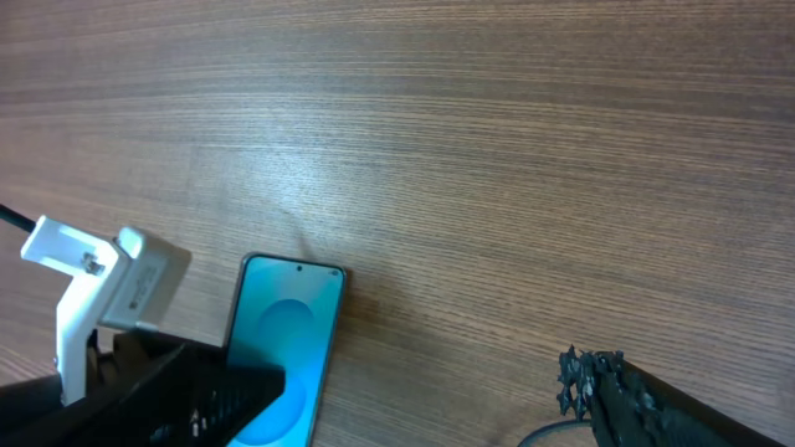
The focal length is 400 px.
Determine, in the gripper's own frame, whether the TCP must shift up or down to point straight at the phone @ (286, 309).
down
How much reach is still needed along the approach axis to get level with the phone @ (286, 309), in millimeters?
approx. 134 mm
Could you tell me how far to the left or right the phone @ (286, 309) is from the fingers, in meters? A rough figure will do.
0.07 m left
